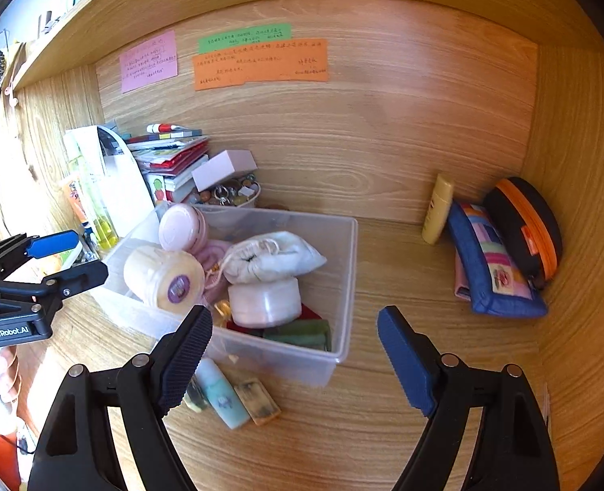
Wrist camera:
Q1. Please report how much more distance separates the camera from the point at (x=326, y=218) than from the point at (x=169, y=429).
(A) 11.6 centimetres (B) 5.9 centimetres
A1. A

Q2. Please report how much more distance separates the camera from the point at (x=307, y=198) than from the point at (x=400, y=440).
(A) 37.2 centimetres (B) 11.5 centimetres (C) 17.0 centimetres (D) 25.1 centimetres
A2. D

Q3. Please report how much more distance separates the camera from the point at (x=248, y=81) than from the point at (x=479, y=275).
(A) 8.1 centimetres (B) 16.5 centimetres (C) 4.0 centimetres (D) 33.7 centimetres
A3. A

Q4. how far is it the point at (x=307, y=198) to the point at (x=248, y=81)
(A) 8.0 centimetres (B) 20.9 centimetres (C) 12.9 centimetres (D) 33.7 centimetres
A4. B

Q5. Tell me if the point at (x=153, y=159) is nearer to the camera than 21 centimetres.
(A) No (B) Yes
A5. A

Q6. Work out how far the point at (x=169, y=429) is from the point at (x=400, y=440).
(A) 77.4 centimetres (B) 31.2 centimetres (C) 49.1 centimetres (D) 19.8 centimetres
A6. D

